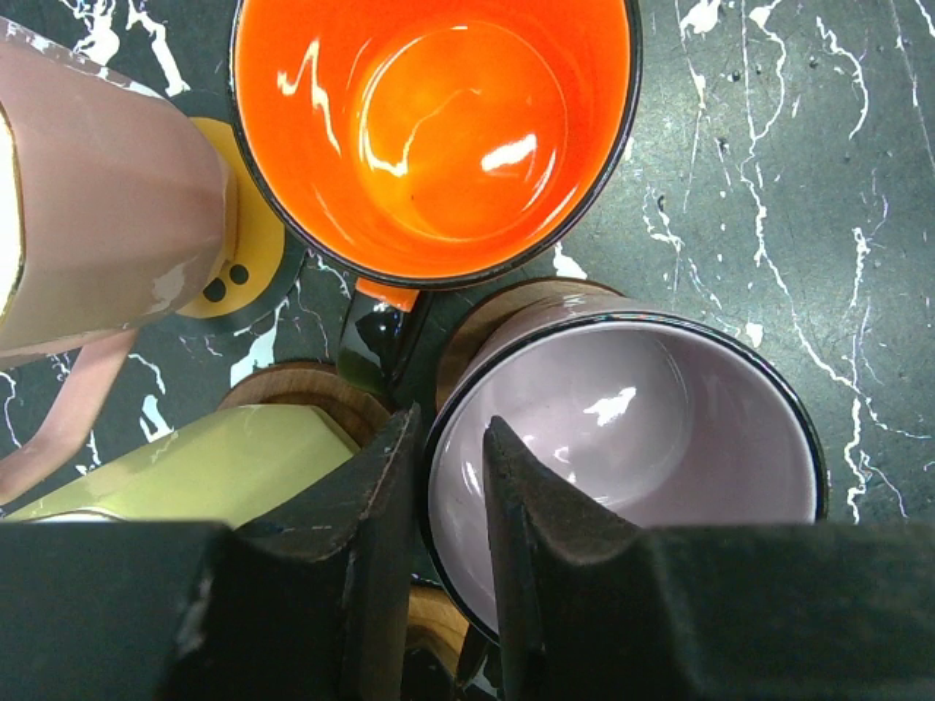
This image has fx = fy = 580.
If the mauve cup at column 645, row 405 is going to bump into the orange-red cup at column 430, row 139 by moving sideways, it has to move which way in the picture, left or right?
Left
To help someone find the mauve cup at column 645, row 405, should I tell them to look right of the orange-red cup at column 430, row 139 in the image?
Yes
